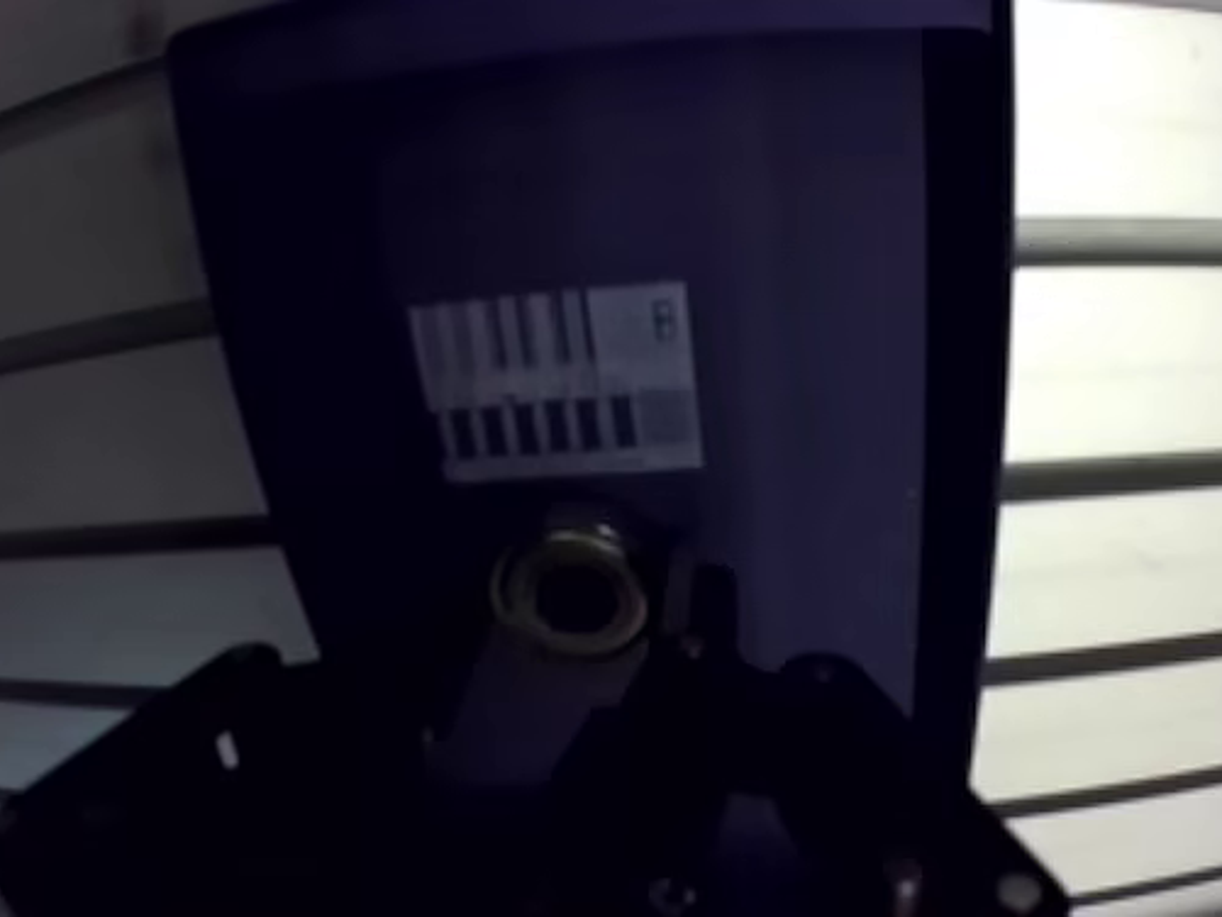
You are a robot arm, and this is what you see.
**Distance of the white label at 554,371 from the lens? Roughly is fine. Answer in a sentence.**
From the viewpoint of this photo, the white label at 554,371 is 16 cm away.

